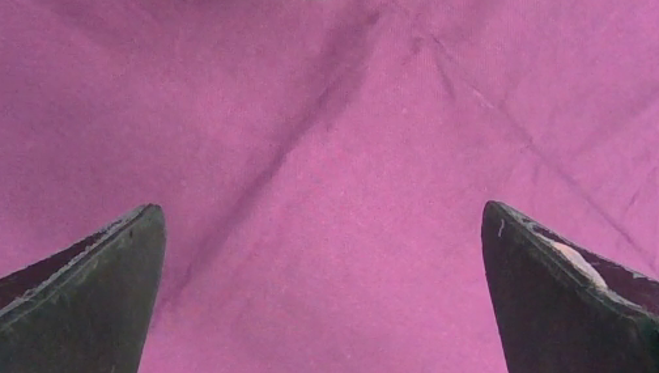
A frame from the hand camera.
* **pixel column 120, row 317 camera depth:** 0.12m.
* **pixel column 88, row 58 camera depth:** 0.22m.
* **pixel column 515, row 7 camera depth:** 0.28m.
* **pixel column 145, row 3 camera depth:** 0.22m.
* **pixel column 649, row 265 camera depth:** 0.36m.
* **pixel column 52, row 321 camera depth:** 0.09m.
